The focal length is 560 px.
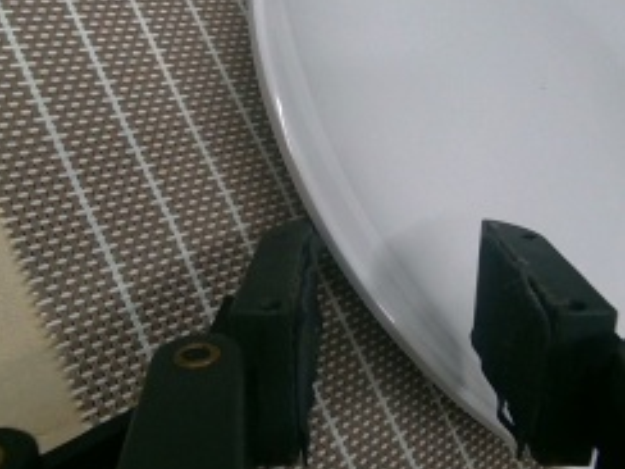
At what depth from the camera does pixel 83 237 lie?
10.0cm

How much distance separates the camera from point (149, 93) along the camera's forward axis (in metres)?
0.116

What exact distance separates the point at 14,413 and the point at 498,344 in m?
0.074

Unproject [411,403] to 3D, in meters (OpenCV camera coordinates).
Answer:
(0.021, 0.036, 0.117)

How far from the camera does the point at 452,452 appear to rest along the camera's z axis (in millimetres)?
117

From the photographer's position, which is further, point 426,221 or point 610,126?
point 610,126

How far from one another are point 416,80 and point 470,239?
4.5 centimetres

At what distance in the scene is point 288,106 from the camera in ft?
0.354

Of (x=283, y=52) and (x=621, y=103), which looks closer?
(x=283, y=52)

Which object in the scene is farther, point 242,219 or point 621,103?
point 621,103

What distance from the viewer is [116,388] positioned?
0.308 feet

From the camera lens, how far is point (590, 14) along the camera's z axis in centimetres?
19.2

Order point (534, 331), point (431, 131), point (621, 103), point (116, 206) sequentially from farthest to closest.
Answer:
point (621, 103) → point (431, 131) → point (116, 206) → point (534, 331)

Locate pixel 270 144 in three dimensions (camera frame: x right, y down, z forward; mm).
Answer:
(-9, -20, 125)

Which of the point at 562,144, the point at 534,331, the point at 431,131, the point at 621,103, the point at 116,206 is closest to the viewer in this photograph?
the point at 534,331

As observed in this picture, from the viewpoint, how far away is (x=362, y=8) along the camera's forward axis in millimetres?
139

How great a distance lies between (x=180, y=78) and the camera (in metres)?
0.120

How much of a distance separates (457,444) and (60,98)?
0.348 feet

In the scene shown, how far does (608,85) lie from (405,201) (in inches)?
4.49

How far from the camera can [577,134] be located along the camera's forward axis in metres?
0.171

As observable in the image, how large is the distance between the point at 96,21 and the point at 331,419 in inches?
3.65

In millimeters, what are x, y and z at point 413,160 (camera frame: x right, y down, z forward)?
(24, -17, 130)
